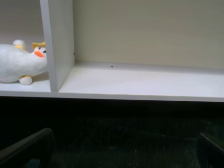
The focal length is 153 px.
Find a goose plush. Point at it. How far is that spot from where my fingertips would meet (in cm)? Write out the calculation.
Where the fingertips would meet: pixel (127, 132), depth ≈ 9.9 cm
Goose plush: pixel (13, 66), depth ≈ 28.7 cm
Forward = object depth − fingertip depth = 28.7 − 9.9 = 18.8 cm
Right of the fingertips ≈ -21.5 cm
Down from the fingertips ≈ -6.7 cm
Distance = √(forward² + right² + down²) = √(18.8² + (-21.5)² + (-6.7)²) = 29.3 cm
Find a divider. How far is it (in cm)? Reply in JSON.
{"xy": [58, 46], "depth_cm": 30.8}
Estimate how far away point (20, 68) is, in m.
0.292
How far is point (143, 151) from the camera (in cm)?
30.8
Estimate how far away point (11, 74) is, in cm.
29.4
